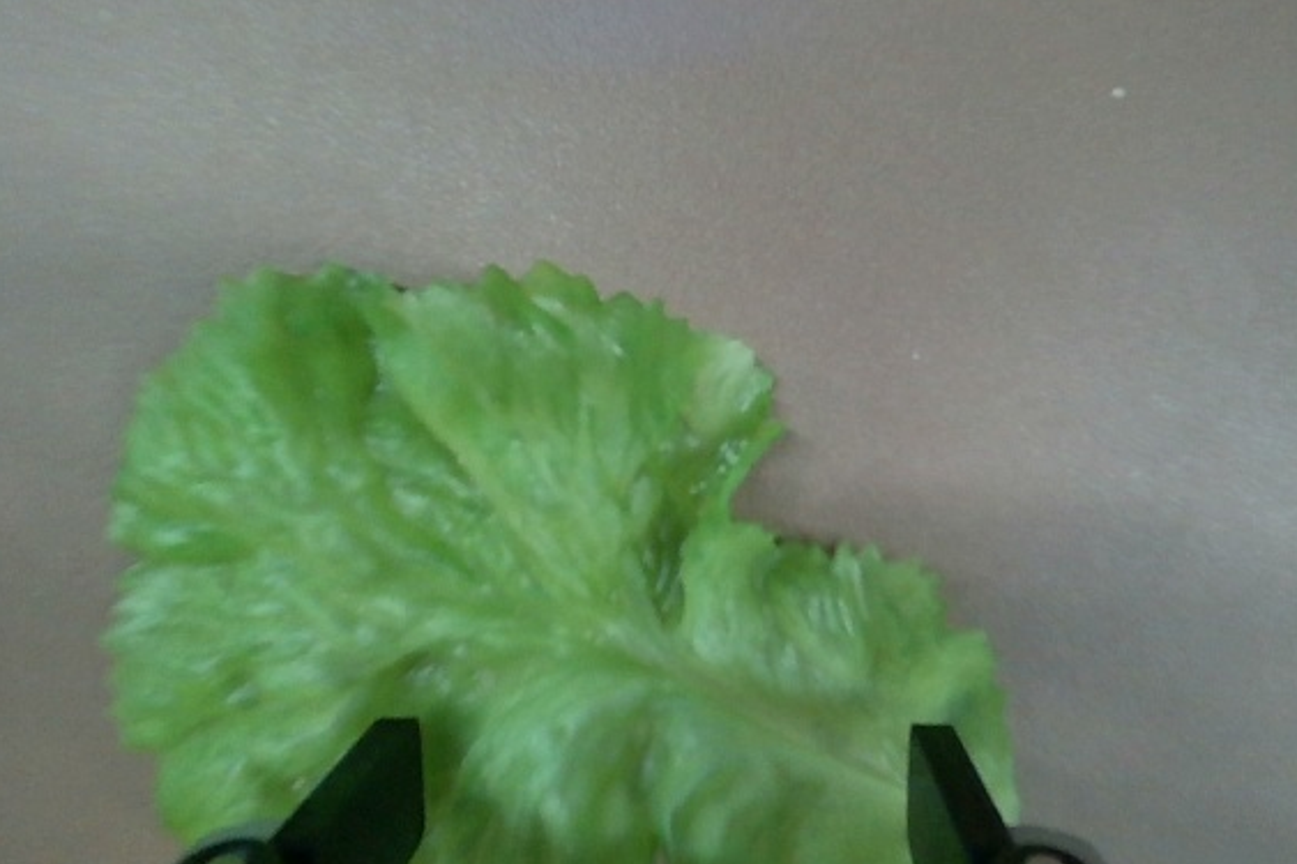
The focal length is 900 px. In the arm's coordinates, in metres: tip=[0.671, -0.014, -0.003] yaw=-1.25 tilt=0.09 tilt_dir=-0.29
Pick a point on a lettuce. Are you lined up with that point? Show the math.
Lettuce: pixel (436, 503)
Spot straight below the gripper: (673, 750)
Error right in the image ≈ -0.038 m
Error up in the image ≈ 0.048 m
Image right, in the arm's axes = (cos(yaw), sin(yaw)) = (cos(-1.25), sin(-1.25)) = (0.315, -0.949)
Image up, in the arm's axes = (-sin(yaw), cos(yaw)) = (0.949, 0.315)
Move = error right × image right + error up × image up = -0.038 × (0.315, -0.949) + 0.048 × (0.949, 0.315) = (0.034, 0.051) m
New position = tip + move = (0.671, -0.014) + (0.034, 0.051) = (0.705, 0.037) m
Length of the move = √(0.034² + 0.051²) = 0.061 m
Lined up (within 0.02 m)? 0.061 ≥ 0.02, so no
